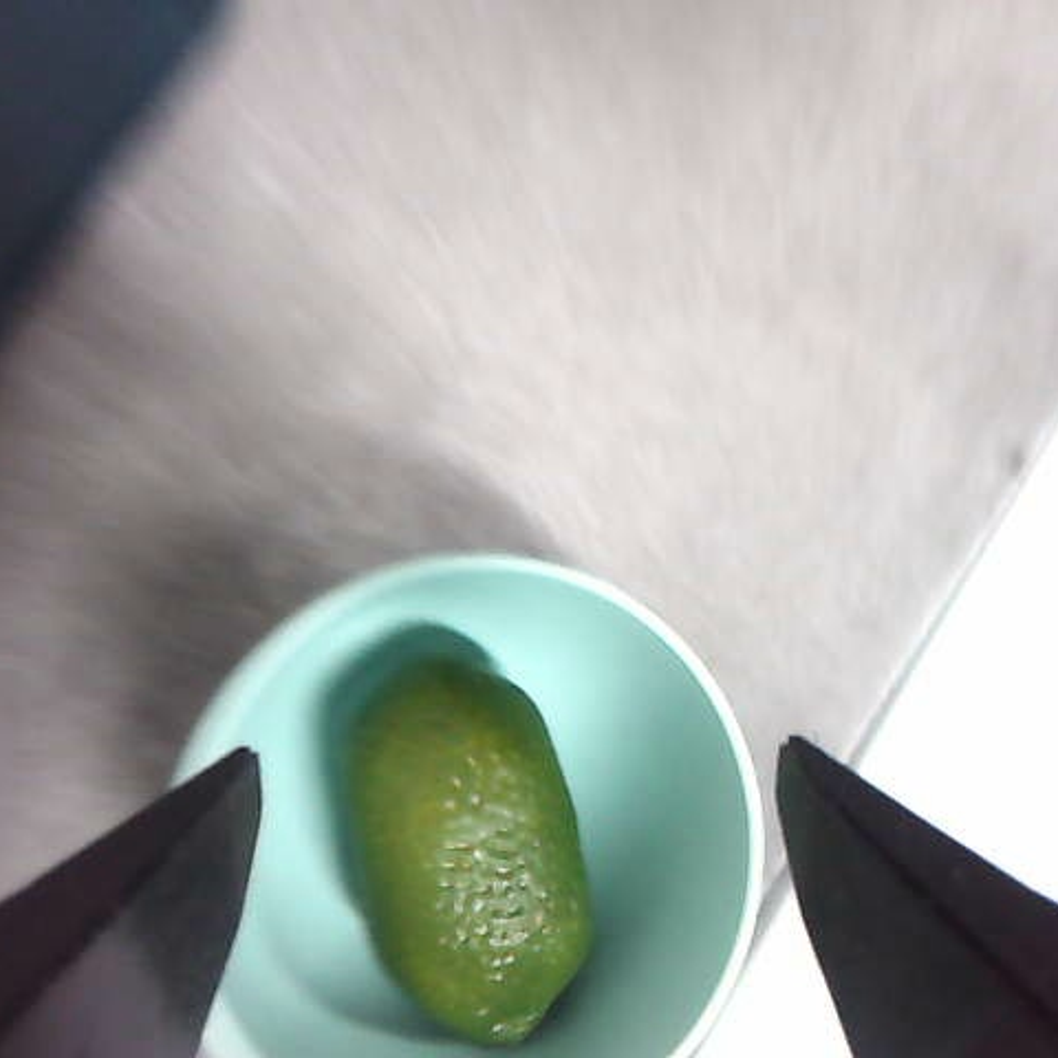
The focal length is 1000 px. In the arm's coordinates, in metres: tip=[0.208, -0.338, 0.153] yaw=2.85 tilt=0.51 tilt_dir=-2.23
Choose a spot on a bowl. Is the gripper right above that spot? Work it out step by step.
Bowl: at (662, 776)
Going straight down, the gripper lands at: (443, 720)
Offset right in the image ≈ 0.052 m
Offset up in the image ≈ -0.015 m
Image right, in the arm's axes = (cos(yaw), sin(yaw)) = (cos(2.85), sin(2.85)) = (-0.958, 0.287)
Image up, in the arm's axes = (-sin(yaw), cos(yaw)) = (-0.287, -0.958)
Move = offset right × image right + offset up × image up = 0.052 × (-0.958, 0.287) + (-0.015) × (-0.287, -0.958) = (-0.046, 0.029) m
Goal = tip + move = (0.208, -0.338) + (-0.046, 0.029) = (0.162, -0.309) m
Distance to move = √((-0.046)² + 0.029²) = 0.054 m
Lined up (within 0.02 m)? 0.054 ≥ 0.02, so no
